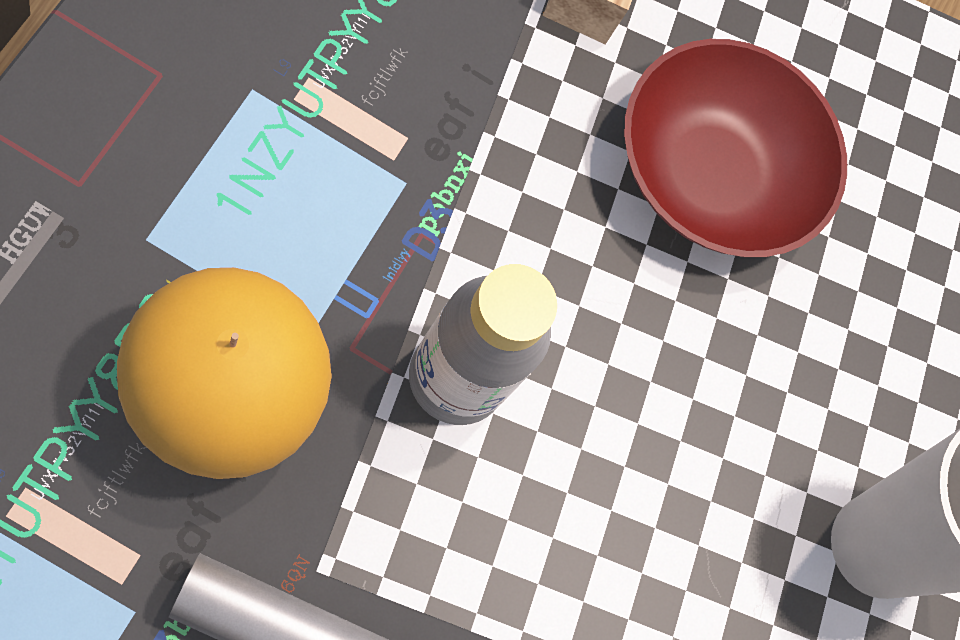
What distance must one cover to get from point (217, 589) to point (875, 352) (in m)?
0.324

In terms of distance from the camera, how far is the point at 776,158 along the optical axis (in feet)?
2.309

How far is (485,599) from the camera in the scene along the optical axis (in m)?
0.611

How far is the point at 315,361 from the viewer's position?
560mm

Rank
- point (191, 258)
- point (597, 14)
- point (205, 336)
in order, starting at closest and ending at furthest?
1. point (205, 336)
2. point (191, 258)
3. point (597, 14)

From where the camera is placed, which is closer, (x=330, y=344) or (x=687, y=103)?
(x=330, y=344)

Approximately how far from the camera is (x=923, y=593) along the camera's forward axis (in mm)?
614

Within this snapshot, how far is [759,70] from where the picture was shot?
0.697 m

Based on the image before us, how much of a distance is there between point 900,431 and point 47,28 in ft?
1.384

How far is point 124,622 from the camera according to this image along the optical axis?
1.886ft

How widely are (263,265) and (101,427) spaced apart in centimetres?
9.7

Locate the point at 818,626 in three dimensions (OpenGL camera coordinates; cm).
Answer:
(14.6, -13.3, -64.2)

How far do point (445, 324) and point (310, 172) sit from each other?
12.3 centimetres

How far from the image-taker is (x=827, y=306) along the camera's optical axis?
2.271 feet

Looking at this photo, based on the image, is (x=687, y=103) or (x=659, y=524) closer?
(x=659, y=524)

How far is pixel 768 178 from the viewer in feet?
2.302

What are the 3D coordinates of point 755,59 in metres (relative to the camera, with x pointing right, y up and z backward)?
(0.129, 0.122, -0.693)
